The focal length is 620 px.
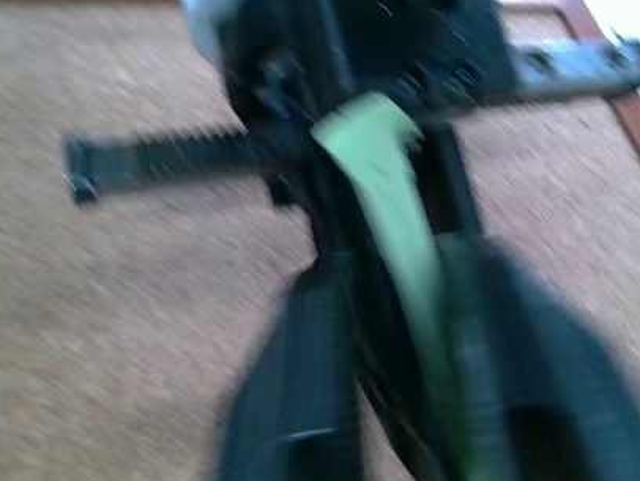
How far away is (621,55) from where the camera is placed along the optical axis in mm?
136

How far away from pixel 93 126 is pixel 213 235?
5.3 centimetres

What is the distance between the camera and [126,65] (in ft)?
0.712

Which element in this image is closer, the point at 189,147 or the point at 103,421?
the point at 189,147

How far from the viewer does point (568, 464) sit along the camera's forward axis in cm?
6.4

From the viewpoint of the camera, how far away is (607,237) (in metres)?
0.236

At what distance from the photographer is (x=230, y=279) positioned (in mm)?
189

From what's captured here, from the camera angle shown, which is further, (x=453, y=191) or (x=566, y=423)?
(x=453, y=191)

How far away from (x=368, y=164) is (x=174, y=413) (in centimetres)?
10.2

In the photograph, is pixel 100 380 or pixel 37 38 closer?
pixel 100 380

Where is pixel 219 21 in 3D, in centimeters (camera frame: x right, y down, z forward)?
(-1.9, -4.2, 11.9)

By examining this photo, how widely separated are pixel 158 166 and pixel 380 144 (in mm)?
48

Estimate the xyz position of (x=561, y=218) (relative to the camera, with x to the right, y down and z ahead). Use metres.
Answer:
(0.093, -0.008, 0.236)

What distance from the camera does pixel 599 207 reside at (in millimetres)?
244

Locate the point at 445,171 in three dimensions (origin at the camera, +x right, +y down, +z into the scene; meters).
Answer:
(0.022, -0.012, 0.109)

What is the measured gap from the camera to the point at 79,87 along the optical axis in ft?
0.680

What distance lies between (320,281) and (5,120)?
0.474 ft

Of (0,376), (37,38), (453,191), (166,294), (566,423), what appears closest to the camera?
(566,423)

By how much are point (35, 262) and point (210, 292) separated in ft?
0.162

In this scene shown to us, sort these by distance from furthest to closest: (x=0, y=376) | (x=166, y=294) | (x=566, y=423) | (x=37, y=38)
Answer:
(x=37, y=38), (x=166, y=294), (x=0, y=376), (x=566, y=423)

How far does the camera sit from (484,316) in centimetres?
8.1

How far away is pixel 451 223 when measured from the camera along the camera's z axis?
0.355 ft

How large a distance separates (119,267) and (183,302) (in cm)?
2.1
